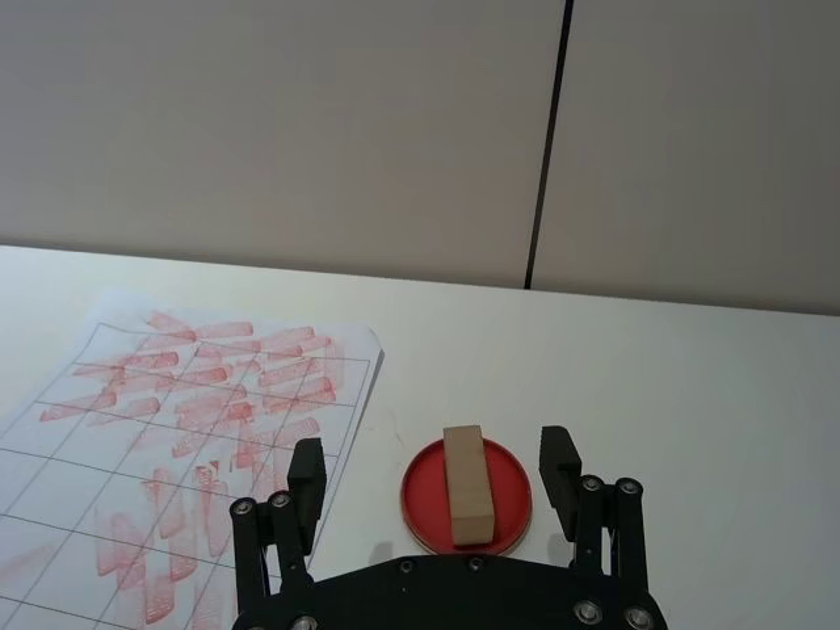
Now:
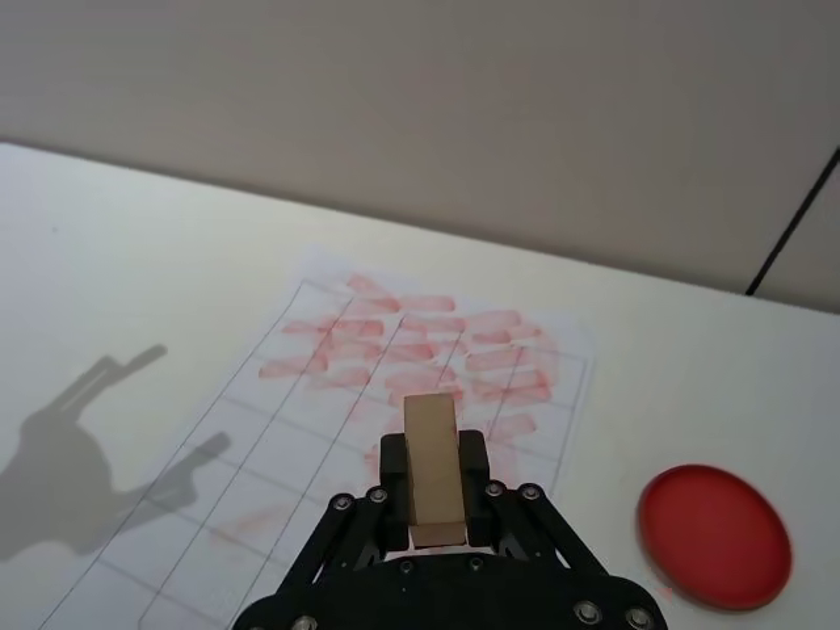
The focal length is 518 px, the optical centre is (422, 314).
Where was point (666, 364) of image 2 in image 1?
[445, 355]
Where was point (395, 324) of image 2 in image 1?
[191, 353]
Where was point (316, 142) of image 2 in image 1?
[120, 194]
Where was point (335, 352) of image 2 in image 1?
[125, 387]
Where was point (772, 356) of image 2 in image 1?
[539, 336]
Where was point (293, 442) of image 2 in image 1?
[69, 480]
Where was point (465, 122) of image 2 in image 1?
[251, 161]
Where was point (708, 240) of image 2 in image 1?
[483, 245]
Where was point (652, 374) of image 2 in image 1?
[433, 366]
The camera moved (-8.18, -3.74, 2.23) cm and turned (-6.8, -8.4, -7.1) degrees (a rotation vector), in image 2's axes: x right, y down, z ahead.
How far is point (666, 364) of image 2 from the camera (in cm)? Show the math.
Same point in image 1: (445, 355)
Lens distortion: small
Without the rotation = (445, 355) rotated by (6.8, 8.4, 7.1) degrees = (520, 301)
Shift in x = 520 - 666 = -146 px
Pixels from centre = 520 - 422 = 98 px
Depth = (focal length · move right - pixels from centre · move ahead) / shift = (518 · (-8.18) - 98 · 2.23) / (-146) = (-4237.24 - 218.54) / (-146) = -4455.78 / (-146) = 30.5 cm
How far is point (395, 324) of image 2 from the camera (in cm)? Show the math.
Same point in image 1: (191, 353)
Lens distortion: small
Without the rotation = (191, 353) rotated by (6.8, 8.4, 7.1) degrees = (278, 268)
Shift in x = 278 - 395 = -117 px
Pixels from centre = 278 - 422 = -144 px
Depth = (focal length · move right - pixels from centre · move ahead) / shift = (518 · (-8.18) - (-144) · 2.23) / (-117) = (-4237.24 - (-321.12)) / (-117) = -3916.12 / (-117) = 33.5 cm
